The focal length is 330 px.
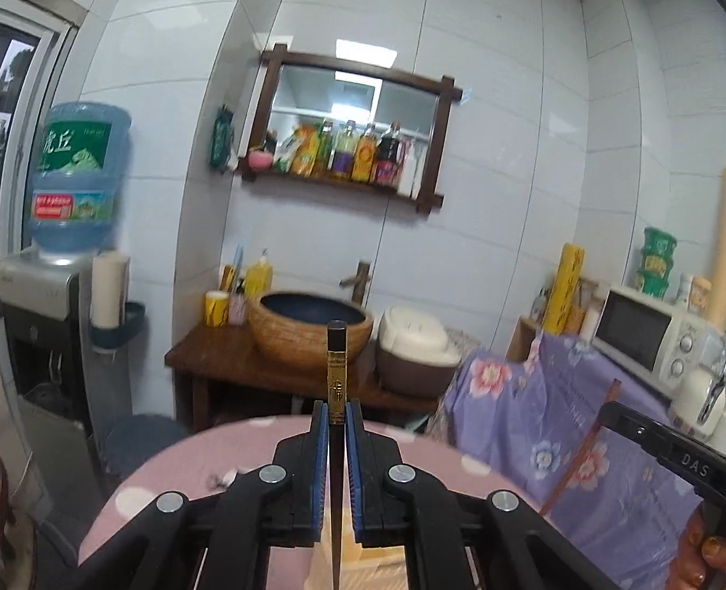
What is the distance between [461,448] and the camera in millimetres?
840

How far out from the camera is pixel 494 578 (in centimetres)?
4.6

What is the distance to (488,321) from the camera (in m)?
1.369

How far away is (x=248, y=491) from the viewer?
6.4 centimetres

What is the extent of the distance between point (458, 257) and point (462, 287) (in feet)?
0.417

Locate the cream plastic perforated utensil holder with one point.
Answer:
(363,584)

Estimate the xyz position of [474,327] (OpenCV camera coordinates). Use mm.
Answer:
(479, 132, 1368)

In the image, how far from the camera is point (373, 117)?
1.143 meters

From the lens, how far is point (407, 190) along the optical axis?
3.725 feet

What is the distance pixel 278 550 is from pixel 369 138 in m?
1.168

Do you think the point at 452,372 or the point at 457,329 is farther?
the point at 457,329

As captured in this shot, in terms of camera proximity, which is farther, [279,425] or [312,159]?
[312,159]

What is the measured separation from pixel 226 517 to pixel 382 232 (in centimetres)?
122.6

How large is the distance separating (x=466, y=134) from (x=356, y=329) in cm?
89.8

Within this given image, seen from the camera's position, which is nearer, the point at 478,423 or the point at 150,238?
the point at 150,238

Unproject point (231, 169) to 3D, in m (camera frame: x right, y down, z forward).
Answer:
(-0.394, -0.392, 0.913)

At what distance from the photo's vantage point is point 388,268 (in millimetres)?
1276

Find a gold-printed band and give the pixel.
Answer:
[337, 389]

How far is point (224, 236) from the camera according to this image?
1.183 metres
